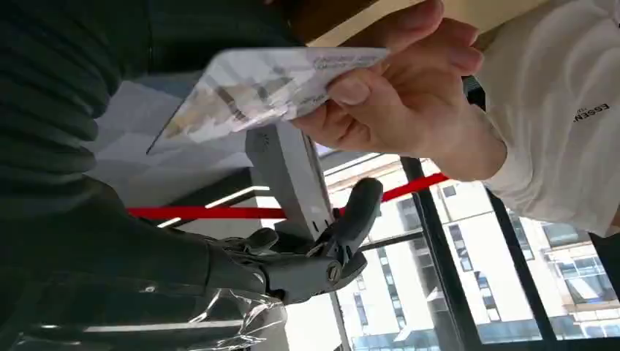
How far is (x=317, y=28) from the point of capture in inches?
7.88

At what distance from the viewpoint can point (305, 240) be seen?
4.151 ft

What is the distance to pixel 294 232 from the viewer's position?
1.297m

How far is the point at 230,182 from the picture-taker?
3378 mm

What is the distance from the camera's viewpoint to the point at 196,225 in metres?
3.532

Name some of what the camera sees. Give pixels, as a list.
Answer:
- card (271, 83)

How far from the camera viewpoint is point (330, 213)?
1.502m

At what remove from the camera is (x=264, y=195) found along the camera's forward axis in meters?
3.232
